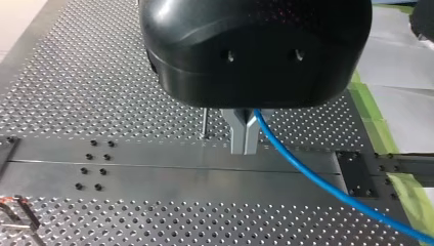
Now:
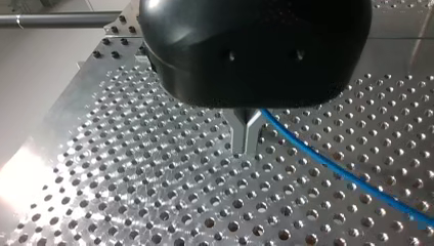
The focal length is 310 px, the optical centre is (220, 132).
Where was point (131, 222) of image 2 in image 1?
out of view
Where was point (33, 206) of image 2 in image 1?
out of view
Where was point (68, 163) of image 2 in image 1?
out of view
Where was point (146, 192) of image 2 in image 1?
out of view
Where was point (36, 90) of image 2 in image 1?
out of view
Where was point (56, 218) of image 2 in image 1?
out of view
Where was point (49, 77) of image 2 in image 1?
out of view
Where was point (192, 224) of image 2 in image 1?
out of view
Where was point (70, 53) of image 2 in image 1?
out of view
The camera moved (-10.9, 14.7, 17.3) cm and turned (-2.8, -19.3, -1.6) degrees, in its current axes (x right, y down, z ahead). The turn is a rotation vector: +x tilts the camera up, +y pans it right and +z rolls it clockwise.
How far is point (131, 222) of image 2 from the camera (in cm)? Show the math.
Match in image 1: out of view, so can't triangulate
Estimated depth ≈ 27.0 cm
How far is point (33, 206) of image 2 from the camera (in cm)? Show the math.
Match in image 1: out of view, so can't triangulate
Estimated depth ≈ 29.5 cm
